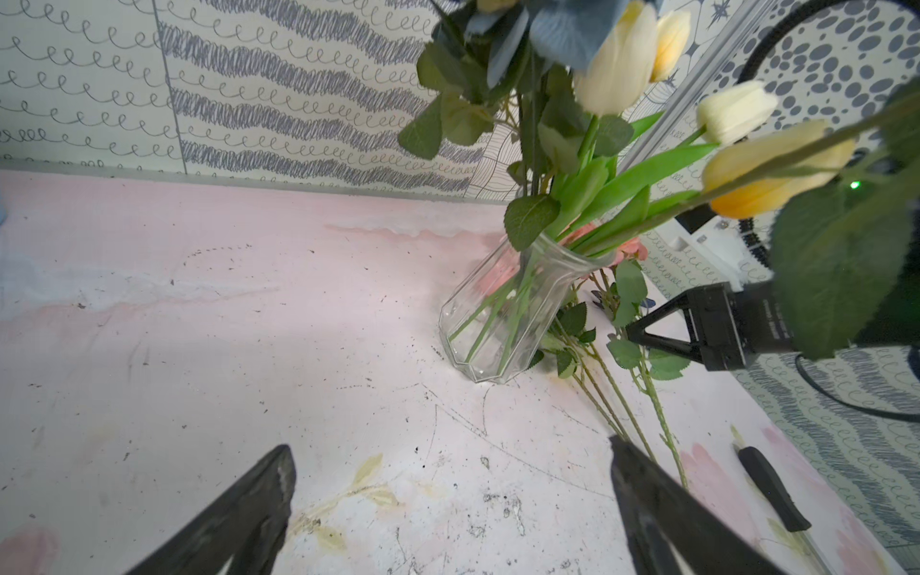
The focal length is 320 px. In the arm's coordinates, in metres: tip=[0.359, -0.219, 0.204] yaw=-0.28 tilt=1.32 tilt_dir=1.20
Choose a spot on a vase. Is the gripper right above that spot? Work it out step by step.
Vase: at (500, 310)
Spot straight below the gripper: (354, 573)
Gap right in the picture ≈ 0.084 m
Gap up in the picture ≈ 0.172 m
Picture right, in the arm's axes = (cos(yaw), sin(yaw)) = (cos(-0.28), sin(-0.28)) = (0.961, -0.276)
Picture up, in the arm's axes = (-sin(yaw), cos(yaw)) = (0.276, 0.961)
Move = gap right * picture right + gap up * picture up = 0.084 * (0.961, -0.276) + 0.172 * (0.276, 0.961) = (0.128, 0.142) m
New position = tip + move = (0.359, -0.219) + (0.128, 0.142) = (0.487, -0.077) m
Length of the move = sqrt(0.128^2 + 0.142^2) = 0.191 m
Lined up (within 0.02 m)? 0.191 >= 0.02, so no
